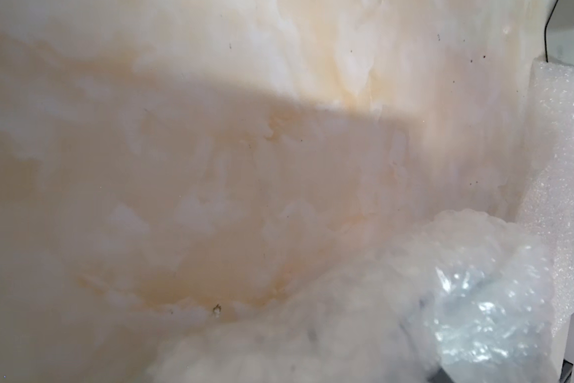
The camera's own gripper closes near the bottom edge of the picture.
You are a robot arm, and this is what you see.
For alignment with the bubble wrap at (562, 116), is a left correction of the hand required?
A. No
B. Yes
A
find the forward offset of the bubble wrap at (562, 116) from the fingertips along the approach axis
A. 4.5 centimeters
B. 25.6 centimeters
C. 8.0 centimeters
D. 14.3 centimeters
B
